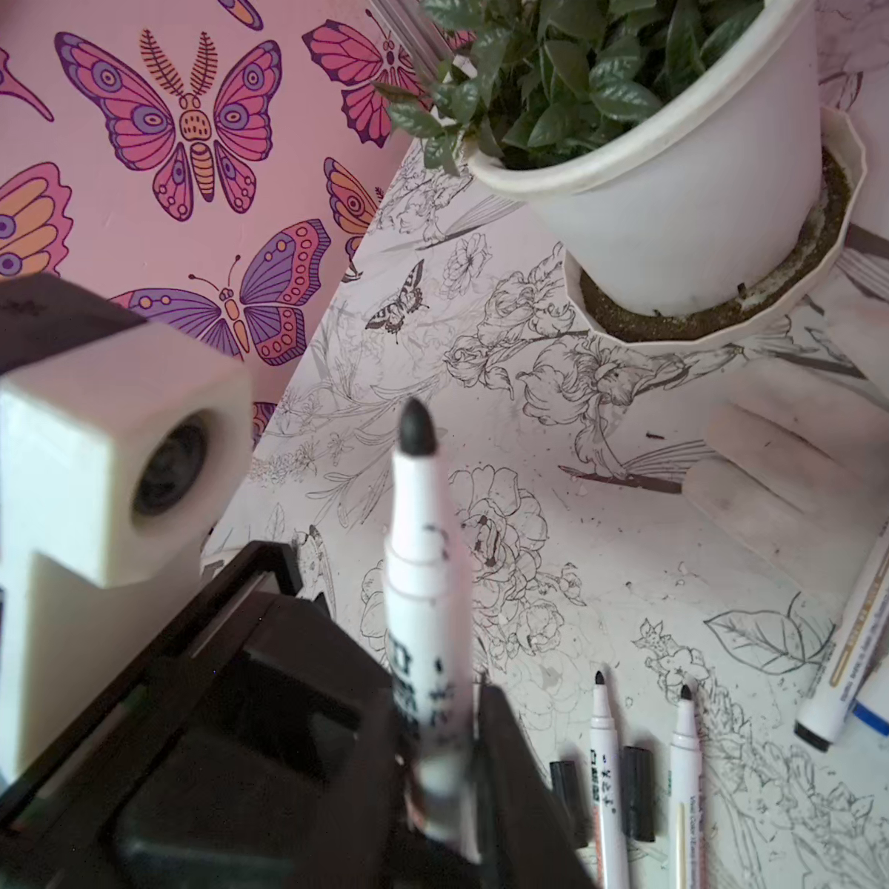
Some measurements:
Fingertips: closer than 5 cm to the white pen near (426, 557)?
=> Yes
